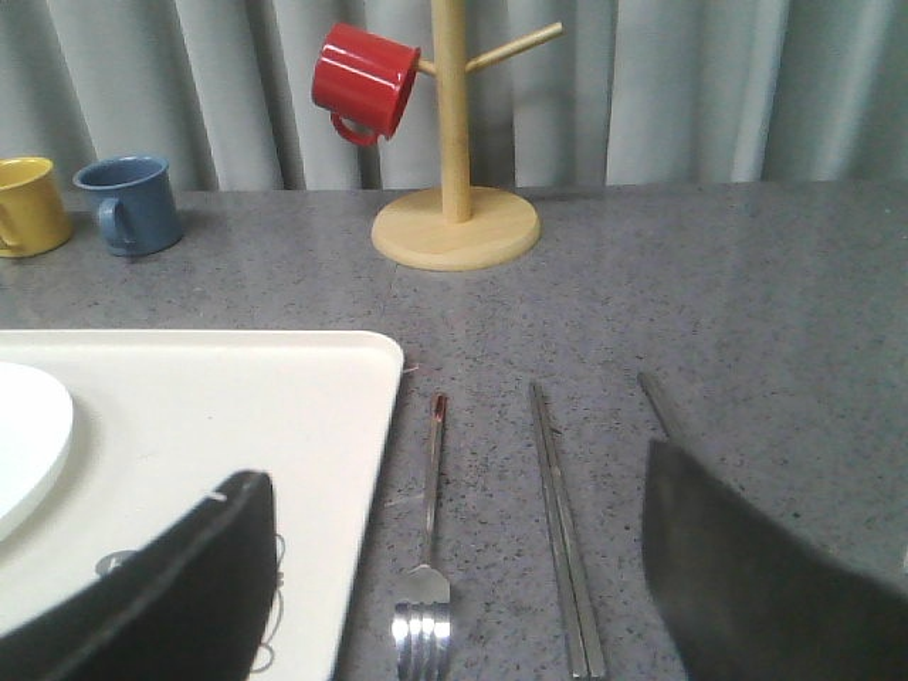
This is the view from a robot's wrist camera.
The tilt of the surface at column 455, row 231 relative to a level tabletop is 1 deg.
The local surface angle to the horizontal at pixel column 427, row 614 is 11 deg.
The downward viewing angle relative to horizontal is 35 deg.
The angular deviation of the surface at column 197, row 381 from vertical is 89 deg.
